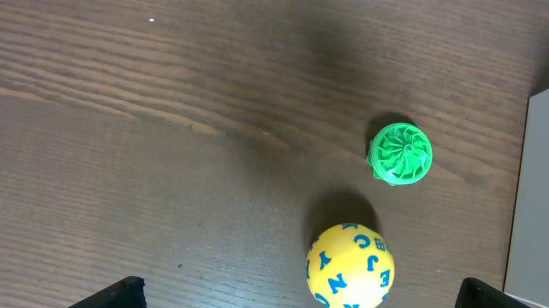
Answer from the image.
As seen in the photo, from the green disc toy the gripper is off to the left.
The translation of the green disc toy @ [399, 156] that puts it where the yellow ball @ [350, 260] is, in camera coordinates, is 4.7 cm to the left, 7.3 cm down and 4.6 cm back.
